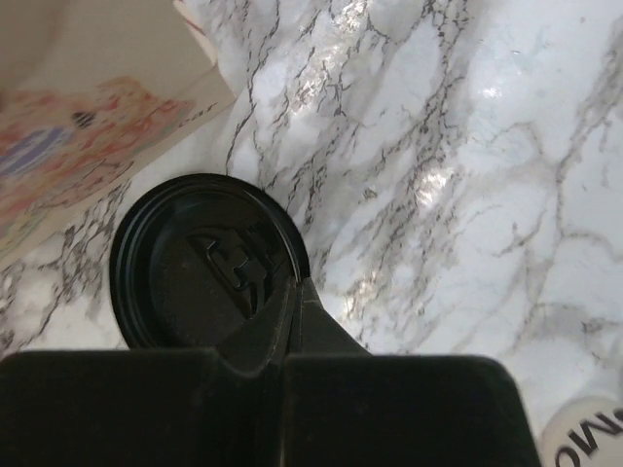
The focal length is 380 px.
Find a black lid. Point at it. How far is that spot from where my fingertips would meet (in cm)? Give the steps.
Where the fingertips would meet: at (297, 286), depth ≈ 14.9 cm
Black lid: at (206, 245), depth ≈ 17.7 cm
Forward = object depth - fingertip depth = 17.7 - 14.9 = 2.8 cm
Right of the fingertips ≈ -4.3 cm
Down from the fingertips ≈ -1.5 cm
Total distance = √(forward² + right² + down²) = √(2.8² + (-4.3)² + (-1.5)²) = 5.3 cm
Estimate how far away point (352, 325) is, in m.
0.205
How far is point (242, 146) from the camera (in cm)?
18.4
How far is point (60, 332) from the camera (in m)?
0.194
